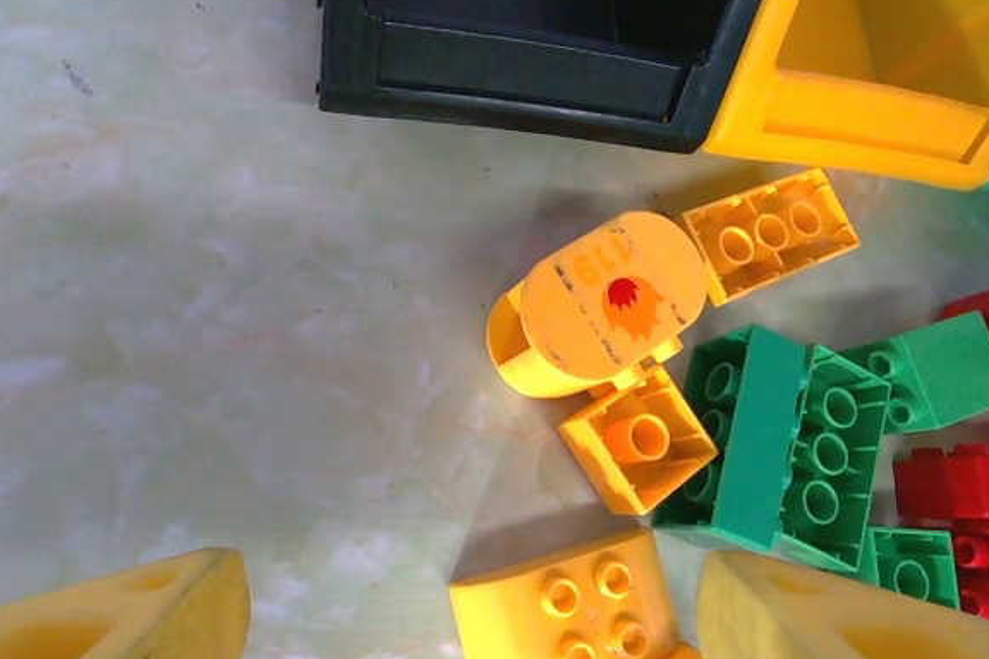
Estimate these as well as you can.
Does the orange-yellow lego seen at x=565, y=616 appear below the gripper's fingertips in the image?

Yes.

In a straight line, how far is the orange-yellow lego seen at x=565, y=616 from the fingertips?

Distance is 95 millimeters.

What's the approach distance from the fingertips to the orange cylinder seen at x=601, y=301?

Still 101 millimeters.

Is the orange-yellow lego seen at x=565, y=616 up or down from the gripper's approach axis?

It's down in the gripper's frame.

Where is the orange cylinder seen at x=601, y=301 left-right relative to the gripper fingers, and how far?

About 36 millimeters to the right, I think.

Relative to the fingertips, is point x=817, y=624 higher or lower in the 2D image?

Point x=817, y=624 is lower in the 2D image.

